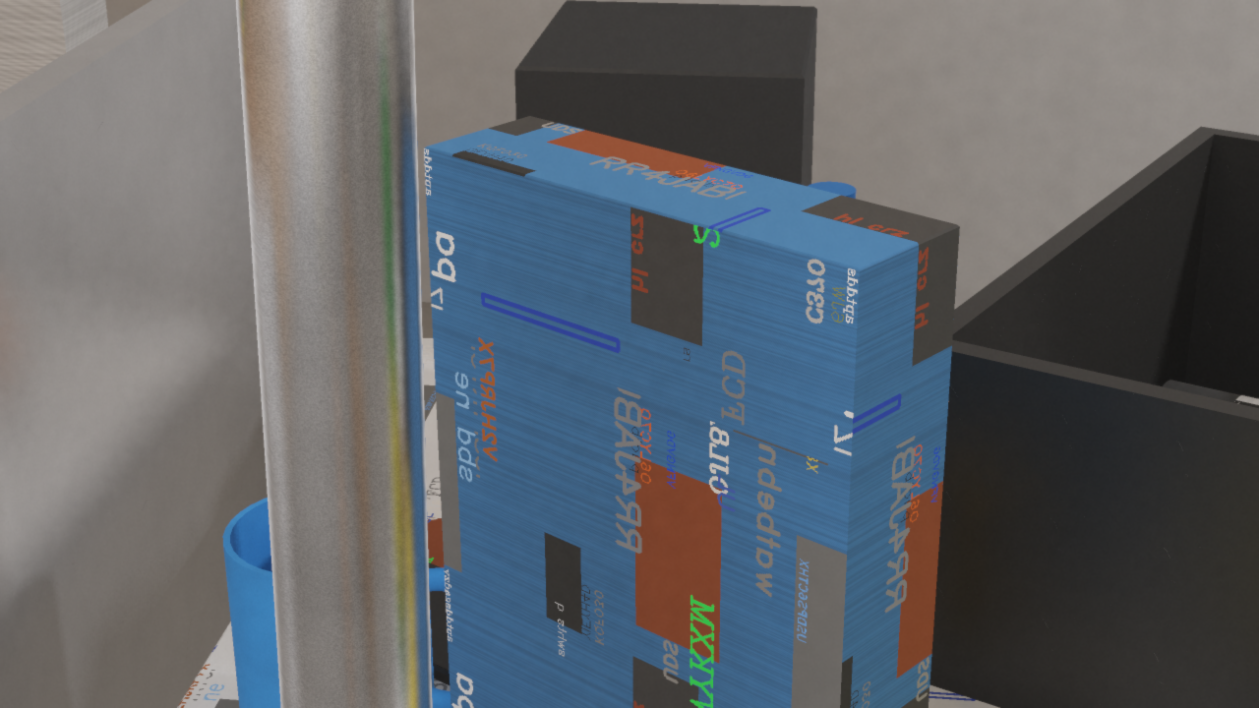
Between pixel x=1045, y=204 and pixel x=942, y=242, the nearer to the camera turns out to be pixel x=942, y=242.
Between pixel x=1056, y=684 and pixel x=965, y=29, the nearer to the camera turns out to be pixel x=1056, y=684.
Between pixel x=40, y=298 and pixel x=635, y=407, the nearer to the camera turns out to be pixel x=635, y=407.
Along the camera's viewing axis, pixel x=944, y=300 is 25.0in out.
